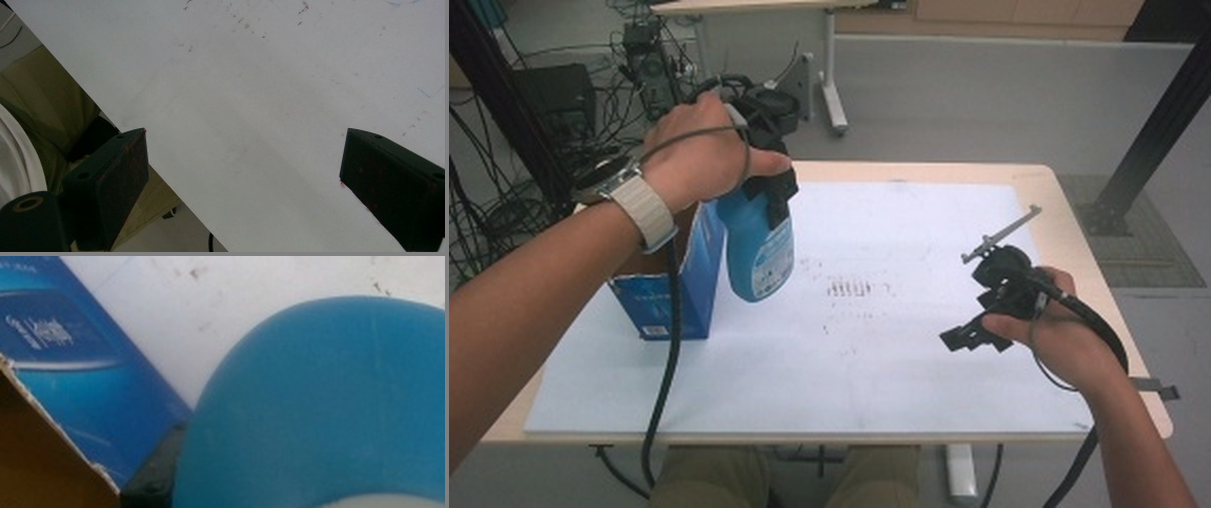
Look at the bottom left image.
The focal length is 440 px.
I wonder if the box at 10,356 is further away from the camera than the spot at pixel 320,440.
Yes.

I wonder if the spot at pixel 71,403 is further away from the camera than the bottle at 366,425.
Yes.

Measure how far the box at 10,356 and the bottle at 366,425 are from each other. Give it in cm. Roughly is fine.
21 cm.

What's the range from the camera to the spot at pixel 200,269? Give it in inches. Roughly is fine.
14 in.

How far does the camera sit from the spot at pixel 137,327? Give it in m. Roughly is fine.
0.38 m.

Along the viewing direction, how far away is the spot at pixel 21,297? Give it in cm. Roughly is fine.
28 cm.

